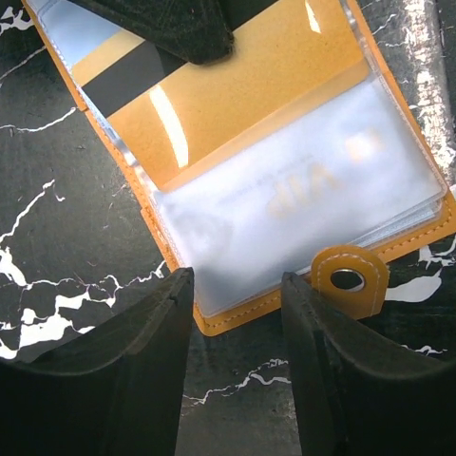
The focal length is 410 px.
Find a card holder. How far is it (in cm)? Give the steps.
Pixel: (267, 146)
Opposite edges: (137, 198), (387, 68)
Size in the image = sqrt((387 - 137)^2 + (198 - 68)^2) = 282 px
Real size: about 10.1 cm
Distance = focal length * real size / size in the image = 410 * 10.1 / 282 = 14.7 cm
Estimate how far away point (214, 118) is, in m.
0.140
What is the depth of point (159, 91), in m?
0.141
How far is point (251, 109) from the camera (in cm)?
13.6
